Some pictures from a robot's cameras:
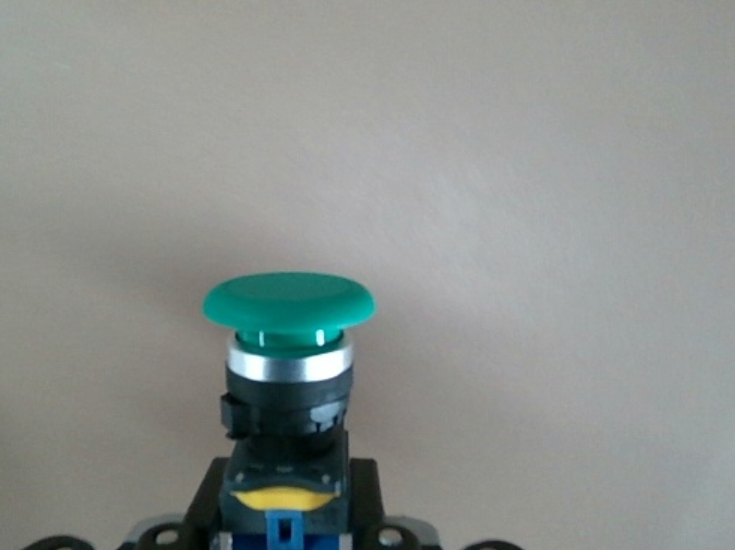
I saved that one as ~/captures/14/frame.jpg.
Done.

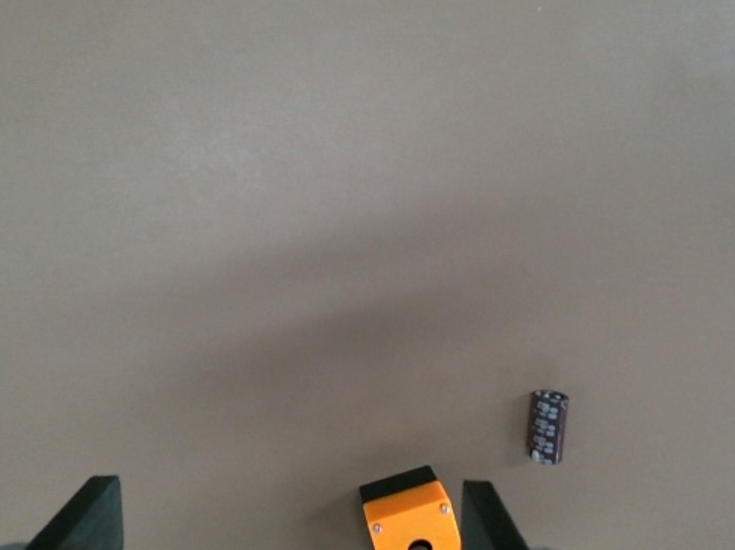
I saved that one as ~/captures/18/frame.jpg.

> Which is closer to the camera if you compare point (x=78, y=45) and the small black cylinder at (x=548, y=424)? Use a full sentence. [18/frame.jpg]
Between point (x=78, y=45) and the small black cylinder at (x=548, y=424), the one that comes first in depth is point (x=78, y=45).
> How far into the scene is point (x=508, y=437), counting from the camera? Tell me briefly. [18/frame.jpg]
Point (x=508, y=437) has a depth from the camera of 553mm.
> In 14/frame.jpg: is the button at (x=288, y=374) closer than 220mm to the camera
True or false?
True
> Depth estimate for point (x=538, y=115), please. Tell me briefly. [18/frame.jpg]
The camera is separated from point (x=538, y=115) by 511mm.
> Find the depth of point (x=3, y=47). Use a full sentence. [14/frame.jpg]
The distance from the camera to point (x=3, y=47) comes out to 315mm.
